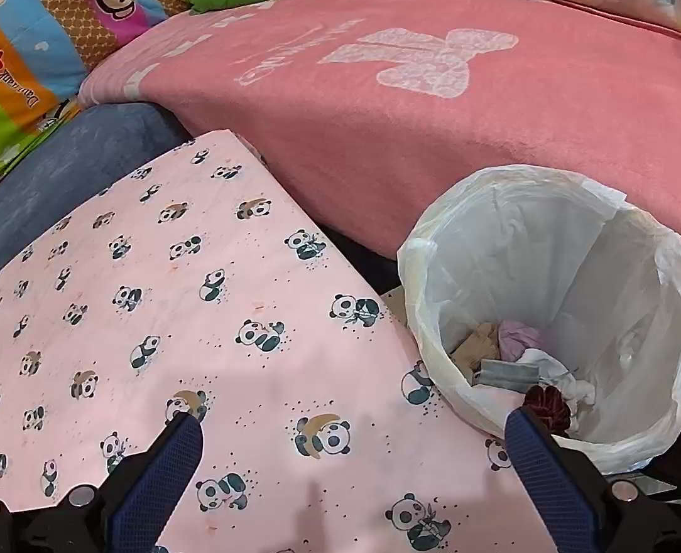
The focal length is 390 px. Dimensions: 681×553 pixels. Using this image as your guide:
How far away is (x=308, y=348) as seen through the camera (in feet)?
0.848

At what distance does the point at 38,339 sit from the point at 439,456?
1.294 ft

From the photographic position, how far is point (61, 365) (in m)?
0.286

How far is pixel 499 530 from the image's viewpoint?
16.5 centimetres

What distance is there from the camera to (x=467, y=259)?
351 millimetres

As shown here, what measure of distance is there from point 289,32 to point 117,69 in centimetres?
49.3

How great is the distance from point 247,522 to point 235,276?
19.2 cm

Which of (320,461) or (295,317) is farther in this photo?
(295,317)

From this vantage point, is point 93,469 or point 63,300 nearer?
point 93,469

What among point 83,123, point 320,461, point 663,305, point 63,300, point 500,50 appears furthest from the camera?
point 83,123

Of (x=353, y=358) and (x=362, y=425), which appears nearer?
(x=362, y=425)

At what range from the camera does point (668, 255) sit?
0.231 m

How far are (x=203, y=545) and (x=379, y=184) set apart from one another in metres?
0.404

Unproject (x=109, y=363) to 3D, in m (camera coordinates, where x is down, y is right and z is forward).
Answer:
(0.070, -0.195, 0.278)

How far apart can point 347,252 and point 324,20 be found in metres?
0.465

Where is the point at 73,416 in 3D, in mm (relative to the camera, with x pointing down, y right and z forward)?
(112, -225, 251)

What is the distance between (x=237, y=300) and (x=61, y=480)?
0.217 meters

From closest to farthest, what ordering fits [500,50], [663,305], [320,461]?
[320,461]
[663,305]
[500,50]

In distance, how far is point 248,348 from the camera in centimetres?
26.7

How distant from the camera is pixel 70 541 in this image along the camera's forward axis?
43 mm

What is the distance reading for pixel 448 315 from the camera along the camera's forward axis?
0.372 metres

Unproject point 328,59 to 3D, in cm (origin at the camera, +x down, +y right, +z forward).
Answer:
(-29.7, -1.8, 46.9)

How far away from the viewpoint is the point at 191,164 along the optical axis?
0.446 metres
